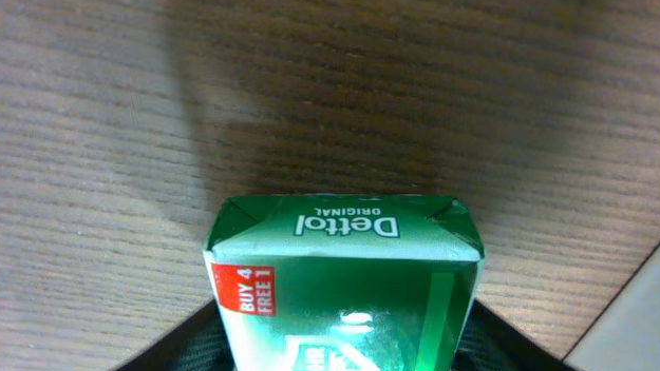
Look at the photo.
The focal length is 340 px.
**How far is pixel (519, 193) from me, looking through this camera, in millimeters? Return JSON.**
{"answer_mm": 86}

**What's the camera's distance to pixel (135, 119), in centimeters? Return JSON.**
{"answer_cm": 7.7}

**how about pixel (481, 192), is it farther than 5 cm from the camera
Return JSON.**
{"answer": true}

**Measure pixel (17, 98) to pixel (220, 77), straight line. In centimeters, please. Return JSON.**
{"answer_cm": 4.5}

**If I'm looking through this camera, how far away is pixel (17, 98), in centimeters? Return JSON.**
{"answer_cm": 7.4}

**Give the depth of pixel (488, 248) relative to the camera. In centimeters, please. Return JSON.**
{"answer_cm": 9.5}

